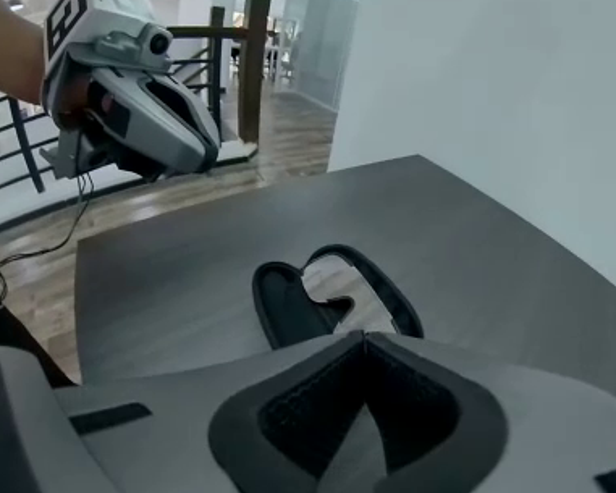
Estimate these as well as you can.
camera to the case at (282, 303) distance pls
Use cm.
24.8 centimetres.
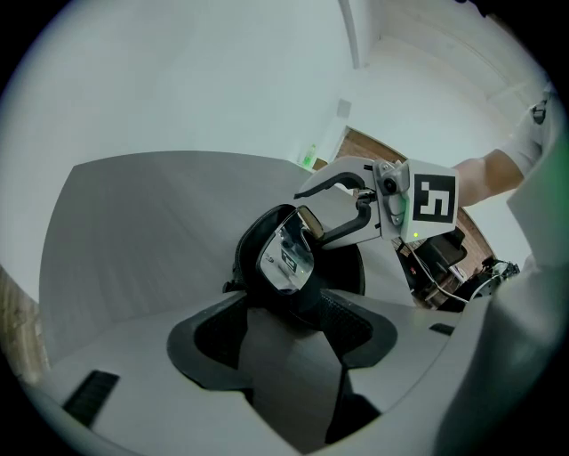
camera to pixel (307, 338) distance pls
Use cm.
10.0 centimetres.
